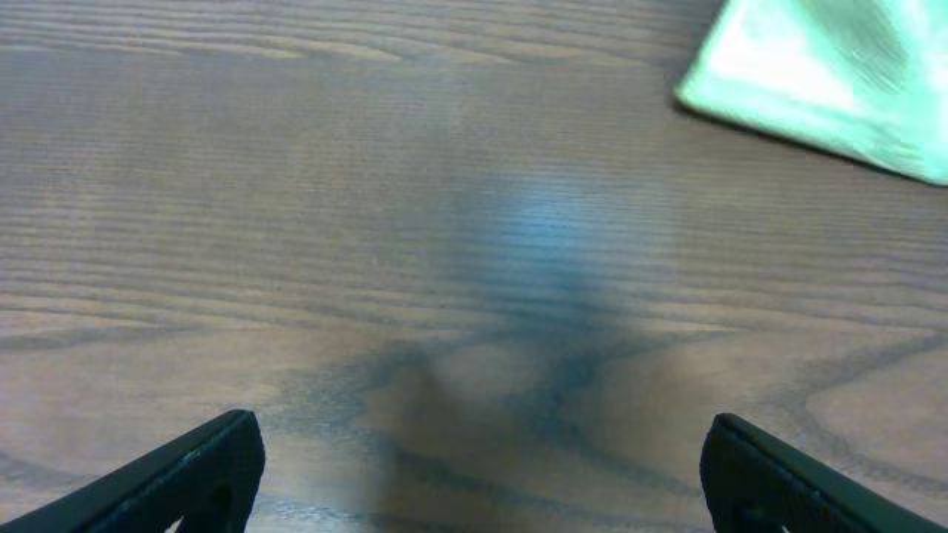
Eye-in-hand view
1. Relative to the gripper, where exactly is the green cloth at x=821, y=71: left/right, above/below, ahead/behind? Give it in centimetres.
21.3 right / 5.1 up / 24.8 forward
